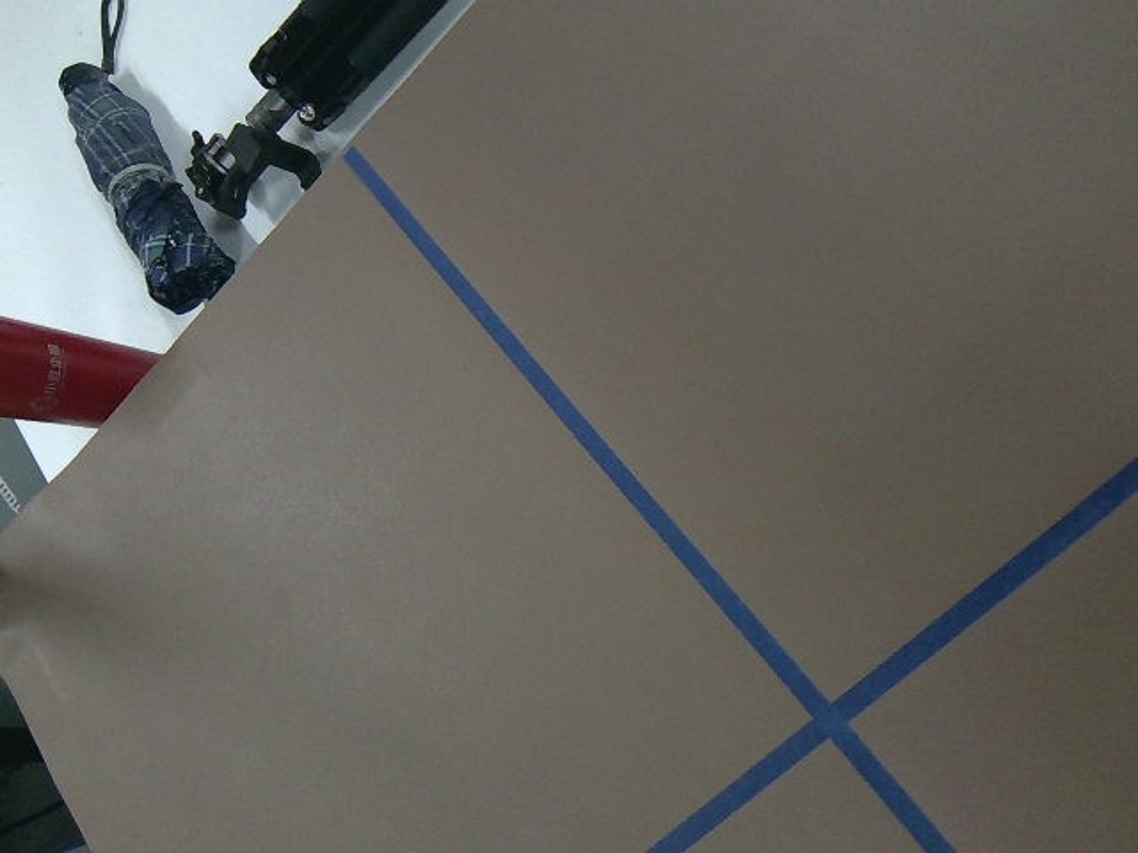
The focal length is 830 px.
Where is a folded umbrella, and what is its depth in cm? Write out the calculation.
Position in the image: (152, 198)
Edge pixels: (106, 201), (171, 164)
Size in the image = sqrt((171 - 106)^2 + (201 - 164)^2) = 75 px
Real size: about 5.5 cm
Depth = focal length * real size / size in the image = 830 * 5.5 / 75 = 60.9 cm
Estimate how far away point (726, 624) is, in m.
0.383
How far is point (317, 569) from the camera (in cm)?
46.5
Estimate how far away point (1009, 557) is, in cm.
34.5
